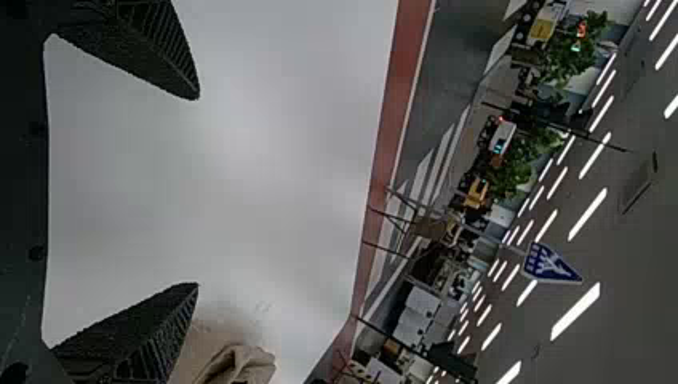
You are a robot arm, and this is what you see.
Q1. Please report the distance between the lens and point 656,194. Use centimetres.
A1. Around 416 centimetres

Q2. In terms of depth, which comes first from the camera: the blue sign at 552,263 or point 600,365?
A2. The blue sign at 552,263

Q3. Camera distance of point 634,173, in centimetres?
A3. Around 495 centimetres

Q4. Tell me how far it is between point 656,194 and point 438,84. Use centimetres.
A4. Around 303 centimetres

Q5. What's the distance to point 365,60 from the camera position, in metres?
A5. Around 0.44 metres

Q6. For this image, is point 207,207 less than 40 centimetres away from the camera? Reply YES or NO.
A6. YES

